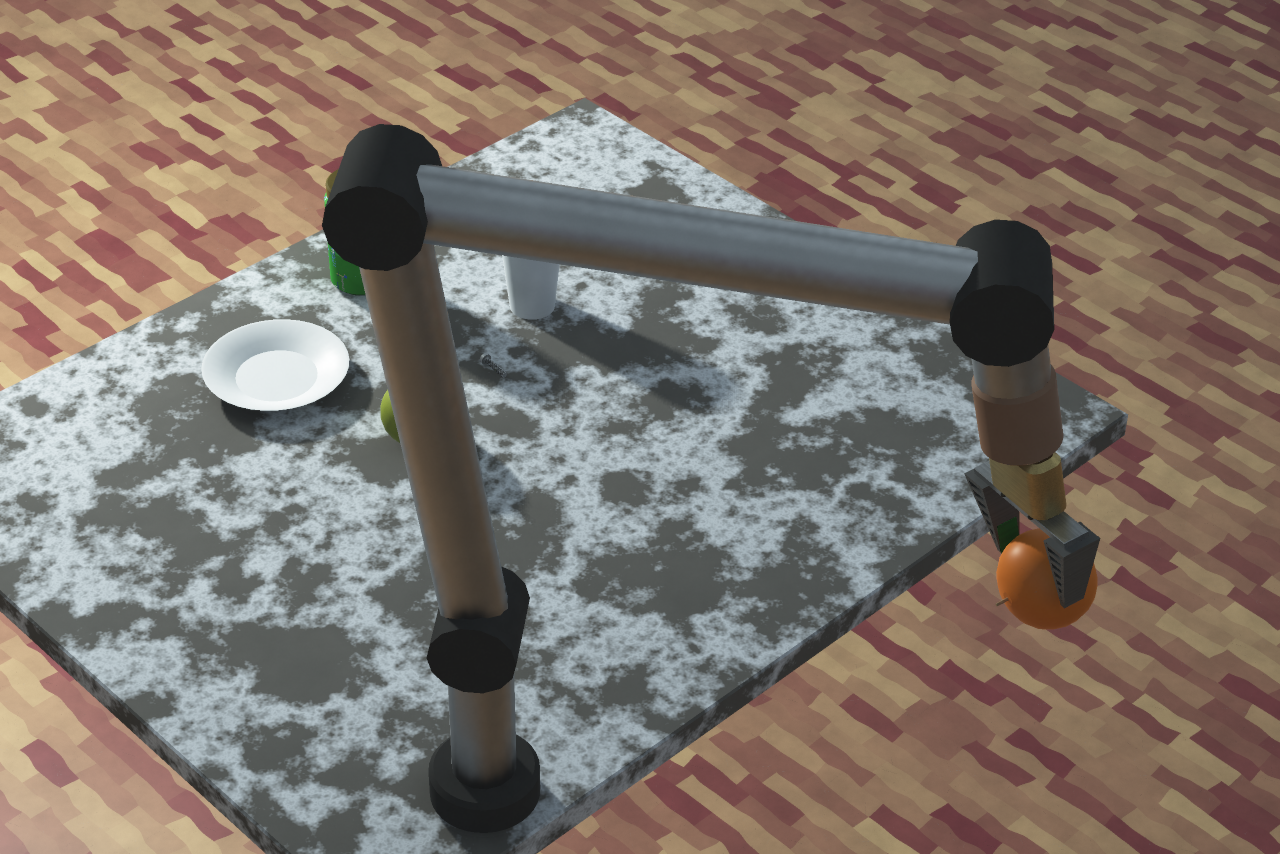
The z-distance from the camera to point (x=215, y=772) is 6.9 ft.
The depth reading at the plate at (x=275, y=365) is 8.2 ft.
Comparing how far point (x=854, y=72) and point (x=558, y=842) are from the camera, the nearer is point (x=558, y=842).
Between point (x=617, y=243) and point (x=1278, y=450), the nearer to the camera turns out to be point (x=617, y=243).
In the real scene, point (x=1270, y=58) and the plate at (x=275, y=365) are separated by 9.0 ft, point to point.
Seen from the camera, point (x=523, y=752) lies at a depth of 6.8 ft.
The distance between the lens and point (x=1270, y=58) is 15.4 ft.
